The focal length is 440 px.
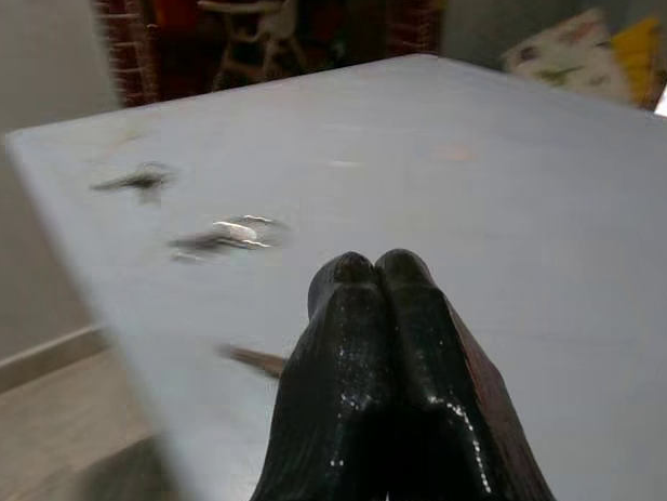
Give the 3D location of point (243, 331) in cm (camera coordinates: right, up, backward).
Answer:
(-5.4, -4.8, -26.5)

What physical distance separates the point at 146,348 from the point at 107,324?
0.120 feet

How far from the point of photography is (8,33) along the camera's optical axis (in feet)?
2.654

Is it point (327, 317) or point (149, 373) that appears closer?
point (327, 317)

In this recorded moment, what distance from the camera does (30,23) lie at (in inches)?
32.21

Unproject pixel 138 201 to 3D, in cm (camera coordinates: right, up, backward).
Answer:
(-17.4, 4.4, -39.3)

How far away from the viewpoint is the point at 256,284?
0.301 meters

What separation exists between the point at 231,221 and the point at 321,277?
11.48 inches

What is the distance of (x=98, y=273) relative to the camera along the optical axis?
1.020 feet

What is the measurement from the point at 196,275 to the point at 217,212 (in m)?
0.086

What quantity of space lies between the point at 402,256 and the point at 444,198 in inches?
12.99

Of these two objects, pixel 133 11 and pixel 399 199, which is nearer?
pixel 399 199

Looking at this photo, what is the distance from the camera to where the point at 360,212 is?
0.382 meters

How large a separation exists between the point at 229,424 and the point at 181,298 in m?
0.104

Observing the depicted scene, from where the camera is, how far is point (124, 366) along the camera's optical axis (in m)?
0.245

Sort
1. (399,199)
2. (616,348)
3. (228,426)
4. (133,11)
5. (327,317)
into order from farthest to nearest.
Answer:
(133,11) > (399,199) > (616,348) > (228,426) > (327,317)

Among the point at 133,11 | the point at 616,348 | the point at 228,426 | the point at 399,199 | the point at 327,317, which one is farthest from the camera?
the point at 133,11

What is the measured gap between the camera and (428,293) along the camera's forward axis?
7.4 centimetres

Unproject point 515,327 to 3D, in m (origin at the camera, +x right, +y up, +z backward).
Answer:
(0.113, -0.047, -0.273)

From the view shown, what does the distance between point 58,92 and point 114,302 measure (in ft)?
2.614

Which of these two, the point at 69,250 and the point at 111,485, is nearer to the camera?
the point at 69,250

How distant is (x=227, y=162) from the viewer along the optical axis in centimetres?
46.2

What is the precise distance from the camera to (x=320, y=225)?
1.188ft
